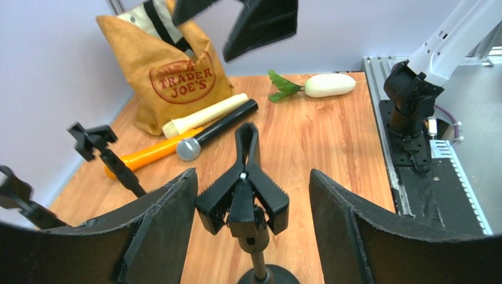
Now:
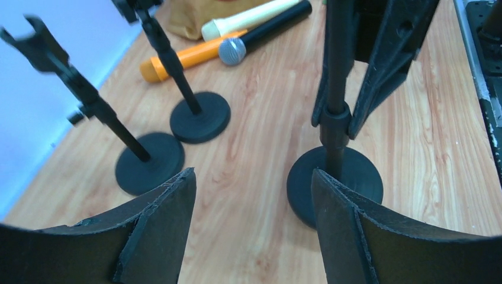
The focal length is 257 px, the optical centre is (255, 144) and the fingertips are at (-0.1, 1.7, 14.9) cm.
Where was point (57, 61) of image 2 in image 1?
[21, 201]
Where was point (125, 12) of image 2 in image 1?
[83, 153]
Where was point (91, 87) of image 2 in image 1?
[50, 216]
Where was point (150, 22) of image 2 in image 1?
[105, 155]
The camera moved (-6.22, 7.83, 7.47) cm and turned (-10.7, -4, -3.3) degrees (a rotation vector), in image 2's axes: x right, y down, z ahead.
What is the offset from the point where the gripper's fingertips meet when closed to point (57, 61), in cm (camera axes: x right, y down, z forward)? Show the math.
In image 1: (21, 201)
Lens distortion: small
With the camera's turn undone = (21, 201) rotated by (10.7, 4, 3.3) degrees = (54, 138)
Shift in y = 138 - 61 = 77 px
Pixels from centre = 138 - 144 = -6 px
Depth = (focal length * move down - pixels from centre * move ahead) / shift = (257 * 7.83 - (-6) * 7.47) / 77 = (2012.31 - (-44.82)) / 77 = 2057.13 / 77 = 26.7 cm
Right of the camera ~ -20.9 cm
Down from the camera ~ -8.7 cm
Offset = (right, down, depth) - fingertips = (-20.9, -8.7, 26.7) - (-0.1, 1.7, 14.9) = (-20.8, -10.4, 11.8) cm
Between the fingers? no
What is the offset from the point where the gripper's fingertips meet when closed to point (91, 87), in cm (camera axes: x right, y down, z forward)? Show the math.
In image 1: (50, 216)
Lens distortion: small
With the camera's turn undone = (50, 216) rotated by (10.7, 4, 3.3) degrees = (81, 154)
Shift in y = 154 - 87 = 67 px
Pixels from centre = 154 - 144 = 10 px
Depth = (focal length * move down - pixels from centre * move ahead) / shift = (257 * 7.83 - 10 * 7.47) / 67 = (2012.31 - 74.7) / 67 = 1937.61 / 67 = 28.9 cm
Right of the camera ~ -18.7 cm
Down from the camera ~ -6.5 cm
Offset = (right, down, depth) - fingertips = (-18.7, -6.5, 28.9) - (-0.1, 1.7, 14.9) = (-18.6, -8.2, 14.0) cm
Between the fingers? no
